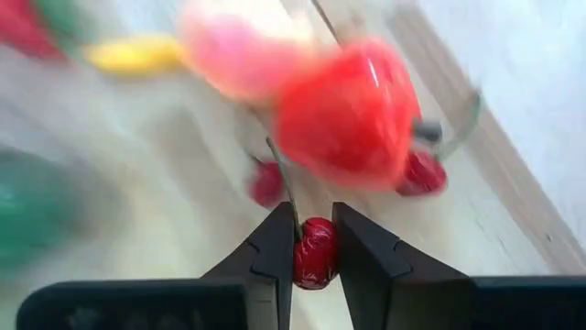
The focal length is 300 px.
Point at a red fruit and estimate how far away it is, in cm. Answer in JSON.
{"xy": [316, 248], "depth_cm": 8.8}
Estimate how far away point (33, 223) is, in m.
0.17
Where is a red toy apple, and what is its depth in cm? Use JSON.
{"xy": [349, 106], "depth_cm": 10.7}
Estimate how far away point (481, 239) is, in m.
0.15
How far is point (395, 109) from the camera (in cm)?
11.0
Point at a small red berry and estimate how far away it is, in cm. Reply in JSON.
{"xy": [267, 187], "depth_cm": 14.5}
